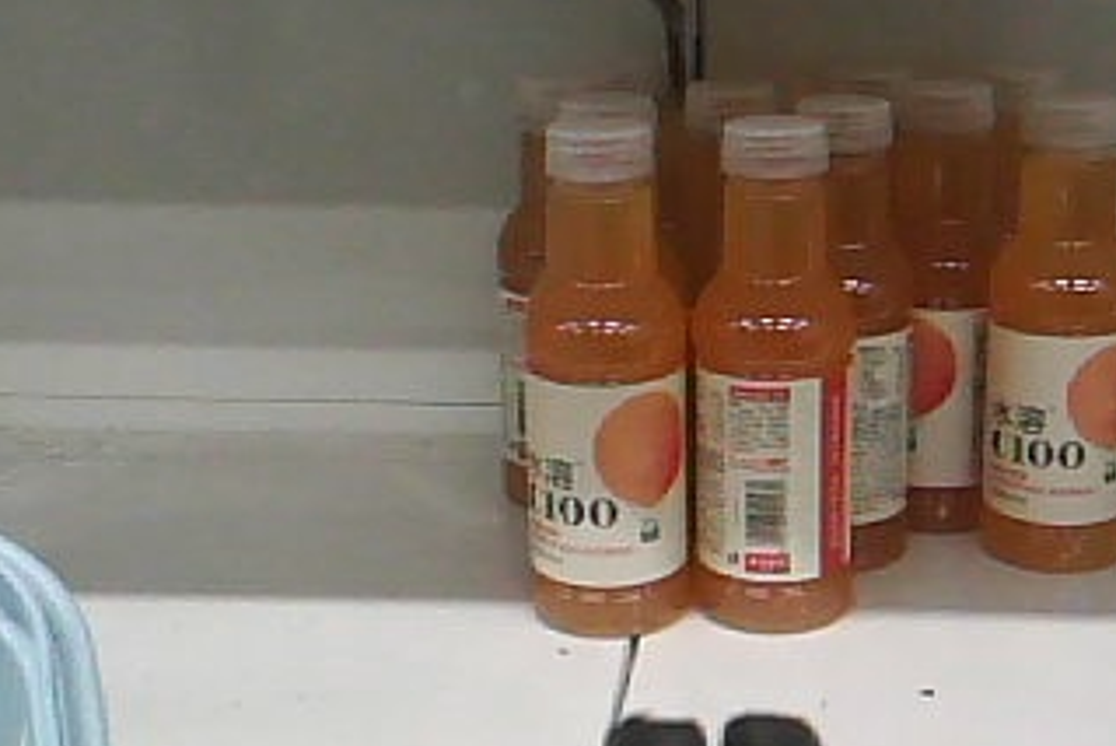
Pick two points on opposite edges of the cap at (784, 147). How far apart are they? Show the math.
True size ~ 3.8 cm
Edge pixels: (722, 147), (827, 147)
Size in pixels = 827 - 722 = 105 px
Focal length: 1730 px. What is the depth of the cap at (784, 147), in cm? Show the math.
Distance from the camera = focal length * true size / size in pixels = 1730 * 3.8 / 105 = 62.6 cm
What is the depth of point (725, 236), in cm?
64.8
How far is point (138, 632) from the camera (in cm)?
68.6
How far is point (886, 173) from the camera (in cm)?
70.2
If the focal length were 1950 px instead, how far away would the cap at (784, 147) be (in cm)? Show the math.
Distance from the camera = focal length * true size / size in pixels = 1950 * 3.8 / 105 = 70.6 cm
